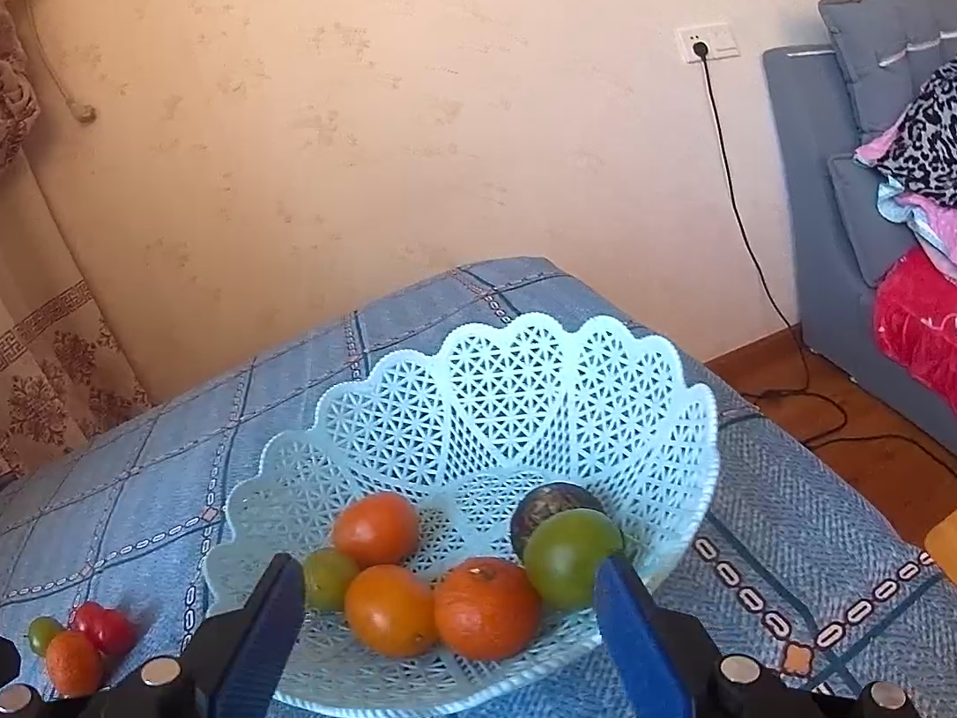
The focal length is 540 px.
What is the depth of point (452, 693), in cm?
13.8
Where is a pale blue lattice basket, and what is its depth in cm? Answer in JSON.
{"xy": [527, 403], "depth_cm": 28.0}
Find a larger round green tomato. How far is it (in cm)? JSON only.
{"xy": [571, 543], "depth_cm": 17.0}
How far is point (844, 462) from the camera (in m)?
1.012
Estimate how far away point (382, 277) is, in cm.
113.5
